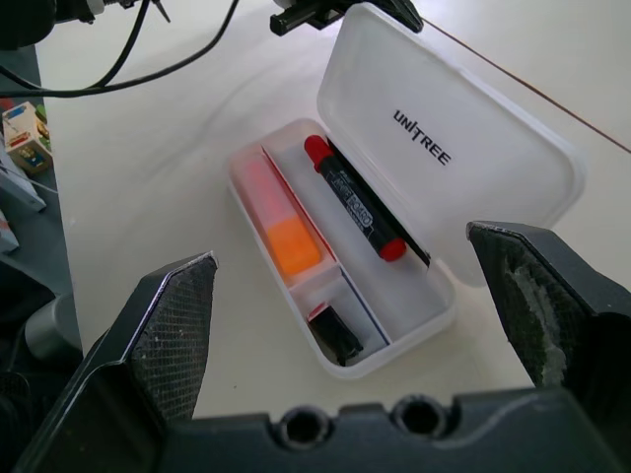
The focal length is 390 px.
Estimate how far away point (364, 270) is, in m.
0.254
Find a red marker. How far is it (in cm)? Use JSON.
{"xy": [388, 245], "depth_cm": 24.3}
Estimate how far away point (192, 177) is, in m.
0.318
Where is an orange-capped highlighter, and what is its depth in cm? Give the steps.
Location: (292, 246)
Edge pixels: (260, 223), (292, 205)
Apparent size = sqrt((292 - 260)^2 + (223 - 205)^2) = 37 px
Real size ≈ 2.6 cm
Depth = focal length * real size / apparent size = 390 * 2.6 / 37 = 27.4 cm
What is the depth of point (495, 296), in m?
0.092
